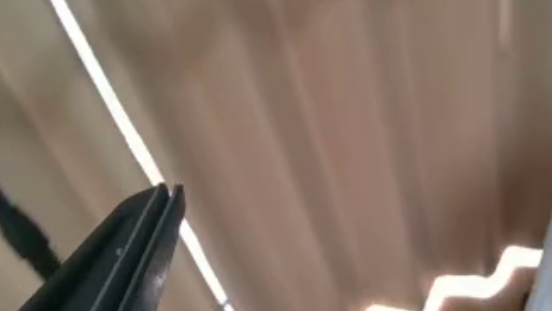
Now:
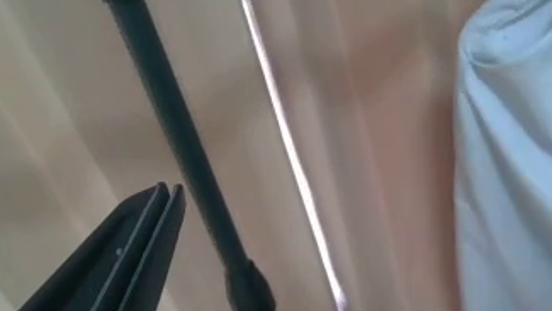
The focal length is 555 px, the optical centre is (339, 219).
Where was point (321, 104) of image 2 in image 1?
[141, 73]
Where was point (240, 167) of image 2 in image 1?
[74, 133]
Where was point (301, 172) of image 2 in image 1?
[134, 136]
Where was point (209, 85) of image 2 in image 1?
[28, 60]
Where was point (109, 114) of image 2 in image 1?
out of view
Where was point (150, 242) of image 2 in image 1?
on the gripper
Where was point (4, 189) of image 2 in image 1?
out of view
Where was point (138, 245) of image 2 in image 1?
on the gripper
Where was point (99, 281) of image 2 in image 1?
on the gripper
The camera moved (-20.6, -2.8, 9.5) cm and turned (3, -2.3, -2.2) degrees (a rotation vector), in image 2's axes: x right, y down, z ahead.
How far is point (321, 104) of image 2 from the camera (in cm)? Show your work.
Same point in image 1: (141, 73)
Lens distortion: small
Without the rotation = (141, 73) rotated by (-3, 2.3, 2.2) degrees = (173, 99)
Shift in x = 173 - 321 = -148 px
Pixels from centre = 173 - 339 = -166 px
Depth = (focal length * move right - pixels from centre * move ahead) / shift = (555 * (-20.6) - (-166) * 9.5) / (-148) = (-11433 - (-1577)) / (-148) = -9856 / (-148) = 66.6 cm
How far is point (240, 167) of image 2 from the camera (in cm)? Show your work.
Same point in image 1: (74, 133)
Lens distortion: small
Without the rotation = (74, 133) rotated by (-3, 2.3, 2.2) degrees = (105, 154)
Shift in x = 105 - 240 = -135 px
Pixels from centre = 105 - 339 = -234 px
Depth = (focal length * move right - pixels from centre * move ahead) / shift = (555 * (-20.6) - (-234) * 9.5) / (-135) = (-11433 - (-2223)) / (-135) = -9210 / (-135) = 68.2 cm
